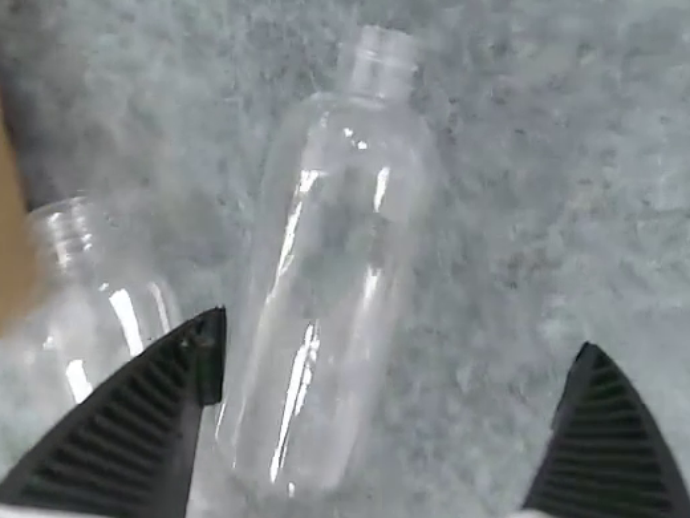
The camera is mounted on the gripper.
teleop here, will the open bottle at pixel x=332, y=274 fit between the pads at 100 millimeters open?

yes

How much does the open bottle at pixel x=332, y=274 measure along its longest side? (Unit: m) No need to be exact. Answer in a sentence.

Judging from the image, the open bottle at pixel x=332, y=274 is about 0.15 meters long.

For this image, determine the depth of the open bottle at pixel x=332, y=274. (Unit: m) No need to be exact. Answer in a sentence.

Looking through the camera, the open bottle at pixel x=332, y=274 is about 0.18 meters away.

